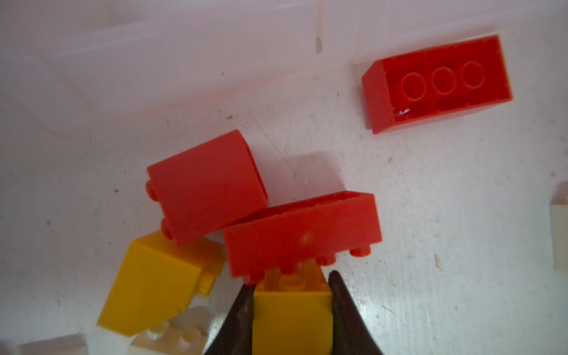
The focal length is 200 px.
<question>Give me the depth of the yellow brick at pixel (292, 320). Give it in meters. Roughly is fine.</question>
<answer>approximately 0.08 meters</answer>
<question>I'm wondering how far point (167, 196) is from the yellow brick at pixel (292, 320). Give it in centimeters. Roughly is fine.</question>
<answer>approximately 7 centimeters</answer>
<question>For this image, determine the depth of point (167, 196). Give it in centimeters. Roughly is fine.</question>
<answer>approximately 8 centimeters</answer>
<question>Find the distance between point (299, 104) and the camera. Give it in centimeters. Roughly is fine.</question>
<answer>approximately 11 centimeters</answer>
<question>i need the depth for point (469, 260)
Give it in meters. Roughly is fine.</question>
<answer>approximately 0.12 meters</answer>
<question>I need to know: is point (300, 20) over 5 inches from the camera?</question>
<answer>no</answer>
